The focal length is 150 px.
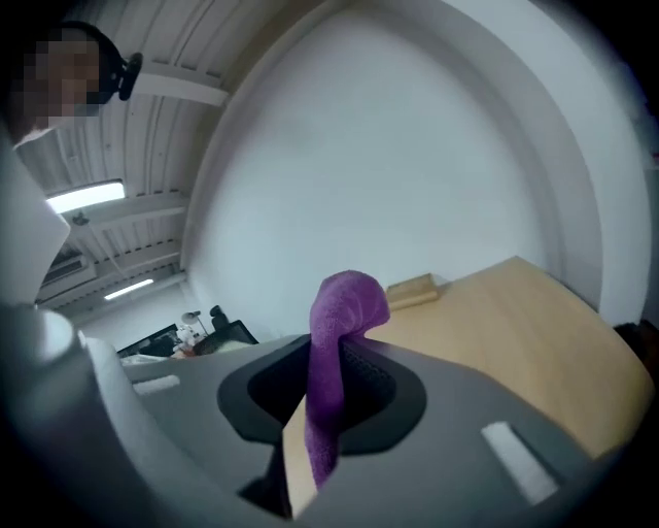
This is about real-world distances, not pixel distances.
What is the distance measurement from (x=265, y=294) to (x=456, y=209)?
137.1 centimetres

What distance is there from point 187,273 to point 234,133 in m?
2.56

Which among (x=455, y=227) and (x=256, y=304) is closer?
(x=455, y=227)

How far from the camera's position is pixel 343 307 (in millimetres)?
103

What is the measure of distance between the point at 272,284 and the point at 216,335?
588mm

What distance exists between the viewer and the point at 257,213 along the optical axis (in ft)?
3.29

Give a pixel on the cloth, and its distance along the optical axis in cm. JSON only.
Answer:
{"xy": [345, 304], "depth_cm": 10.4}

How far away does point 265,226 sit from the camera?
39.58 inches

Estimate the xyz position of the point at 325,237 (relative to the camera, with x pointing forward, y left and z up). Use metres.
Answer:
(0.813, 0.016, 0.104)

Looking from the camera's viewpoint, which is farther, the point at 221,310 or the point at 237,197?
the point at 221,310

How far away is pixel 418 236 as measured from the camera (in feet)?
1.97

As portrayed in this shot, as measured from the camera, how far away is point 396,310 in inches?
24.39

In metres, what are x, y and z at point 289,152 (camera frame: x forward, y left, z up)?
(0.754, 0.216, 0.582)

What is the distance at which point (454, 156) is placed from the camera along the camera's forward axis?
0.44 meters

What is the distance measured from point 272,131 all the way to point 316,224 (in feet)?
2.12

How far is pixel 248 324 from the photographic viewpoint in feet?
5.25

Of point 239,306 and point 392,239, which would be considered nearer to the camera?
point 392,239

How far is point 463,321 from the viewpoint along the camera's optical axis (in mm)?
360
